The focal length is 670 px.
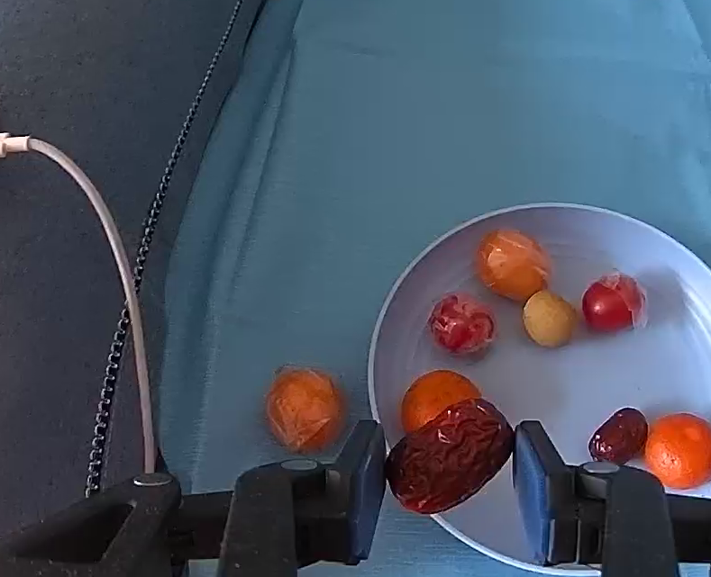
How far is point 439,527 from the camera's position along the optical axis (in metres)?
0.291

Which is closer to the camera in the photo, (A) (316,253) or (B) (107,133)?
(B) (107,133)

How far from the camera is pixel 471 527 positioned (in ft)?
0.910

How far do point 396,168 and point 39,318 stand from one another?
229 millimetres

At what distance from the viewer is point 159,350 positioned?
1.087ft

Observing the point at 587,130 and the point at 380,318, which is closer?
the point at 380,318

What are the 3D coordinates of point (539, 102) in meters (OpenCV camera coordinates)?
(0.121, -0.126, 0.427)

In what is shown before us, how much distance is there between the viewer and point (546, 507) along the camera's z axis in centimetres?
10.3

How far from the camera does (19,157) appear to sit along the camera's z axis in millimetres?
247

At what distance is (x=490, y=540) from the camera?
0.892 ft

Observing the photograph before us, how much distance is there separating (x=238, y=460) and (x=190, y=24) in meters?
0.257

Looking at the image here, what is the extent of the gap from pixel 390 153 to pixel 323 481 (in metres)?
0.319

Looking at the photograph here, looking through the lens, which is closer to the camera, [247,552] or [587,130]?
[247,552]

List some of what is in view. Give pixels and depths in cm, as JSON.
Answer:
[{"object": "pale blue plate", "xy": [707, 322], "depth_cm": 31.9}, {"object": "large wrinkled red date", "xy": [451, 455], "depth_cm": 13.9}, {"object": "small red date", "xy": [619, 435], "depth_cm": 28.7}]

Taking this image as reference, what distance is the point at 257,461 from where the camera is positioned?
0.305 metres

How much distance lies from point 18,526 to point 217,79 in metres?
0.307

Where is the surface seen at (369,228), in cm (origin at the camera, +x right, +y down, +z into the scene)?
(0.7, -3.4, 37.6)

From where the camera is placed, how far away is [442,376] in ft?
0.991
